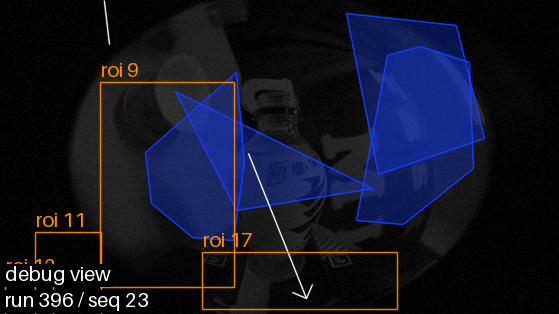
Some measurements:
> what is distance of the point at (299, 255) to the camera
0.08 meters
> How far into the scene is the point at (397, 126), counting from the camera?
0.58 meters
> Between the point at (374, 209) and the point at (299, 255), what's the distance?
0.65 meters
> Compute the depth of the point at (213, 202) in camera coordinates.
0.23 meters
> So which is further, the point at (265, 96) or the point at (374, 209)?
the point at (374, 209)
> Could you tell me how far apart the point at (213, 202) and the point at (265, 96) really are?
0.23 meters
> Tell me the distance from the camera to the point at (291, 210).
0.06 meters
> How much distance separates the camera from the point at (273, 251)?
0.07 meters
